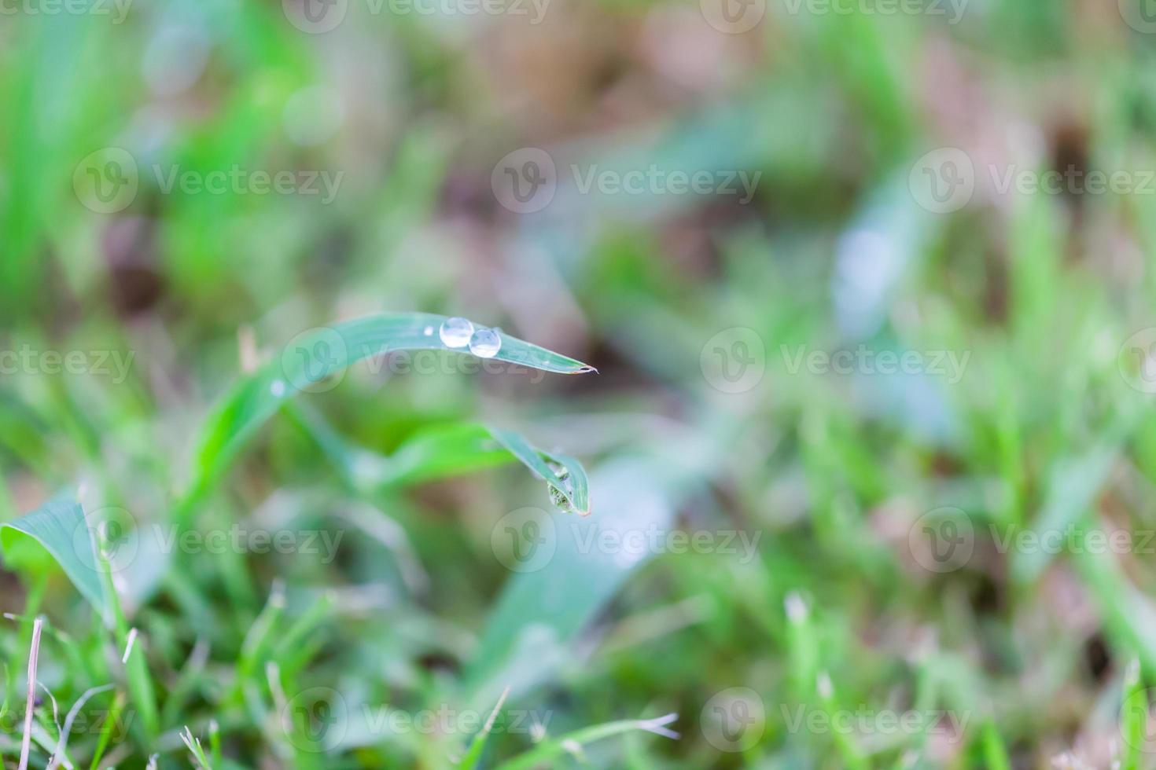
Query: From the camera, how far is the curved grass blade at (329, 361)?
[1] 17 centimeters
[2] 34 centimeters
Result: 1
